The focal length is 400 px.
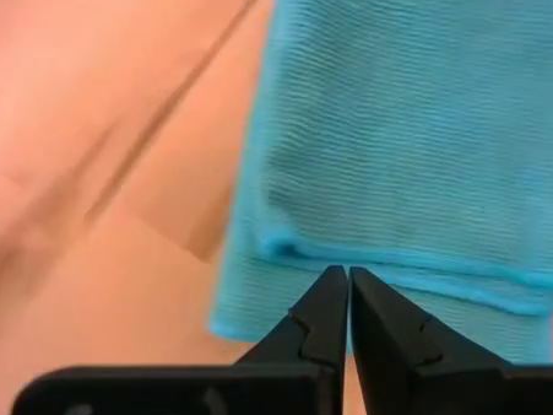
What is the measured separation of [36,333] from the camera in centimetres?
14.6

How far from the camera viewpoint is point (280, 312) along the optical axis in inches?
5.52

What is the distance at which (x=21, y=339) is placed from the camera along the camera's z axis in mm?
145

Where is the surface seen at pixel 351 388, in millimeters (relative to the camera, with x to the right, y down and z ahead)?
(29, 70, 149)

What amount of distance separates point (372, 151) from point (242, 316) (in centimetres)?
7.6

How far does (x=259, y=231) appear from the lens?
0.14 meters

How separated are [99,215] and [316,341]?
111 millimetres

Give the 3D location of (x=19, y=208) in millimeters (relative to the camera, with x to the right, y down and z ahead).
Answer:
(-90, 0, 147)

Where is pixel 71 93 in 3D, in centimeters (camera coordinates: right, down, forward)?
(-7.3, -4.1, 15.0)

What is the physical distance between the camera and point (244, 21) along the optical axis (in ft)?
0.51

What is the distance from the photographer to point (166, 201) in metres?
0.15

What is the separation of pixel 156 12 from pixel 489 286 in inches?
6.45

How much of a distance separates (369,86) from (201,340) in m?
0.11

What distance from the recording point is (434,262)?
0.476ft

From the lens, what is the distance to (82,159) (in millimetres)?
149

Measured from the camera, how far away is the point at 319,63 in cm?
14.4

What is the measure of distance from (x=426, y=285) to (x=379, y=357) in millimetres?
83

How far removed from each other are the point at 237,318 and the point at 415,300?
0.07 meters
